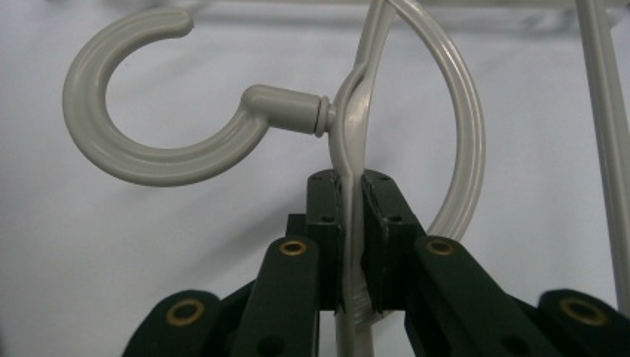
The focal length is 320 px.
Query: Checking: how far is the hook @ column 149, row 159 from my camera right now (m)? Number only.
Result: 0.083
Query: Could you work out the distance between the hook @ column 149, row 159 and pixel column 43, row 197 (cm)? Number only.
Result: 11.4
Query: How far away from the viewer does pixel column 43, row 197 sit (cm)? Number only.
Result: 15.3
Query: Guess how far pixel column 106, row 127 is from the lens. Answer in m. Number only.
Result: 0.083
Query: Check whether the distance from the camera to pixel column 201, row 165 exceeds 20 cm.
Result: No
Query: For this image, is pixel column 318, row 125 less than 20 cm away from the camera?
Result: Yes
